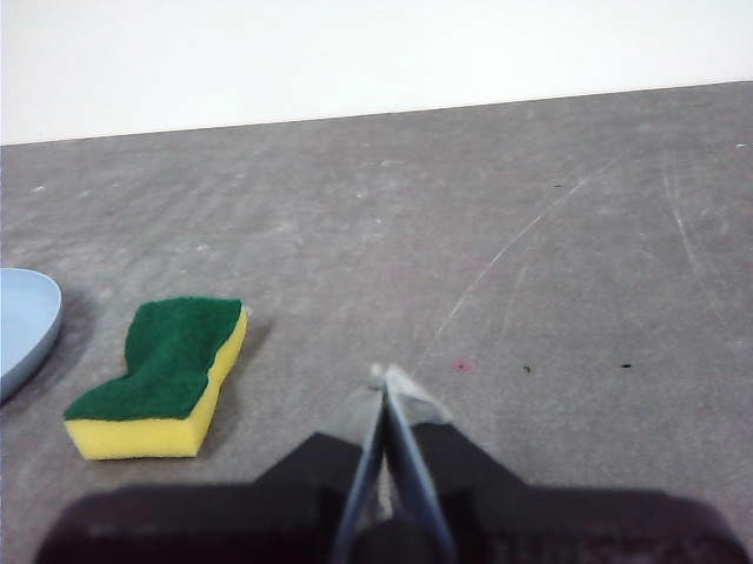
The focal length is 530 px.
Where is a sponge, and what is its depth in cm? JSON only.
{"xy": [153, 411], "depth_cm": 25.7}
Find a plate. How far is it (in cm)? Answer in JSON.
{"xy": [30, 294], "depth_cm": 40.0}
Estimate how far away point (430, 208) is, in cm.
48.7
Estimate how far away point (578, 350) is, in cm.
31.0
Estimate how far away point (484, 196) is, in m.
0.495
